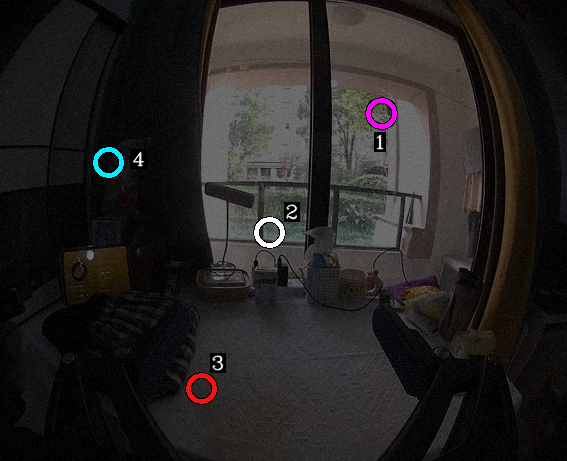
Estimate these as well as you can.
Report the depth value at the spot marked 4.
59.0 centimeters
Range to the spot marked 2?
223.8 centimeters
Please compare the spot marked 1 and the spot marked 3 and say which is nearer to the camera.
The spot marked 3
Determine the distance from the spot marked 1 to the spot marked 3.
253.0 centimeters
